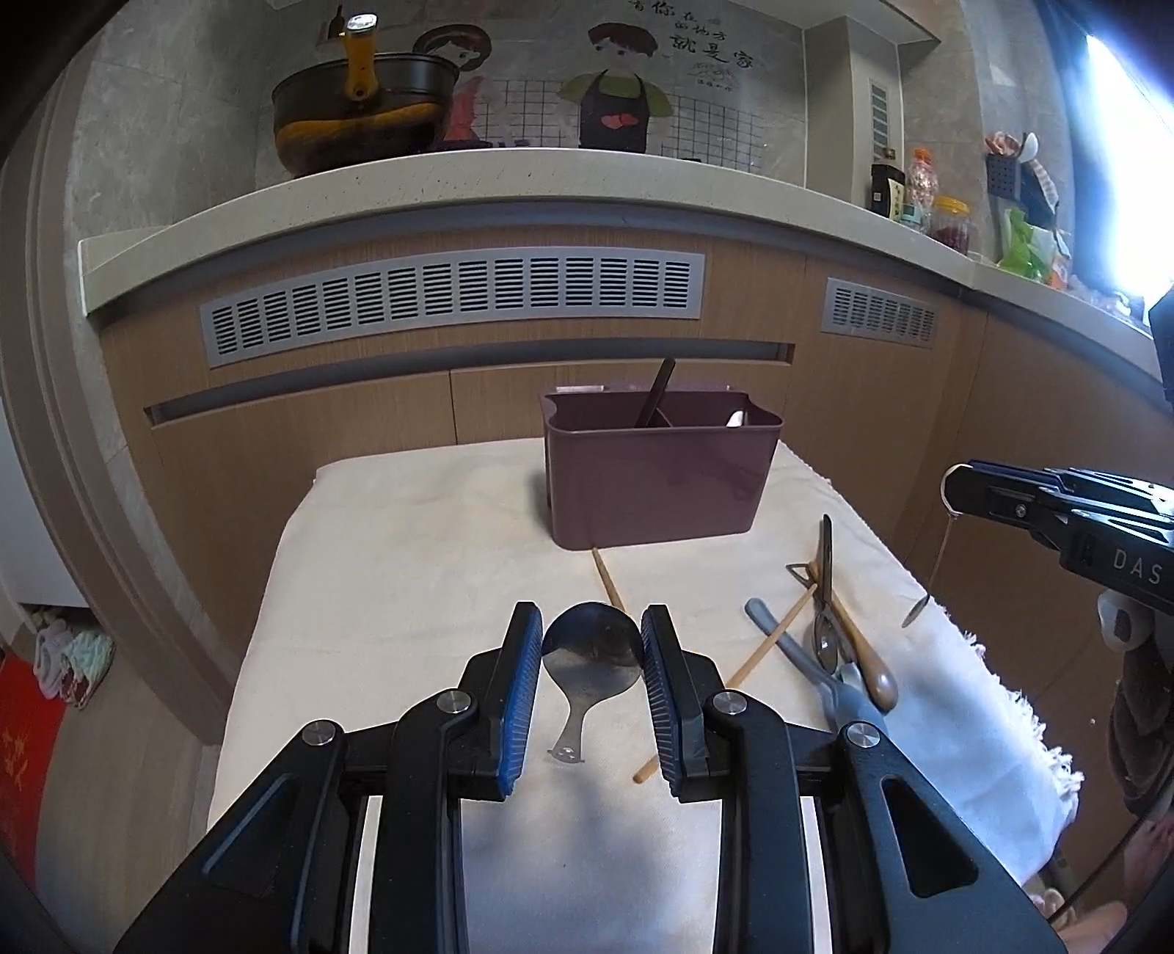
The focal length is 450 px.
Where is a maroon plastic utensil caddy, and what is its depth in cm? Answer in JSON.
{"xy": [679, 478], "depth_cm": 33.5}
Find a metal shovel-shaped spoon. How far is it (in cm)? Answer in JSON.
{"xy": [593, 650], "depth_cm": 11.5}
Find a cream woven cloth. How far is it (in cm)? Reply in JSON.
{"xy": [405, 561], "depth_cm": 33.7}
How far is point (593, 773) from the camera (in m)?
0.205
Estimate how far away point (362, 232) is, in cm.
36.1
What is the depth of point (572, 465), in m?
0.314
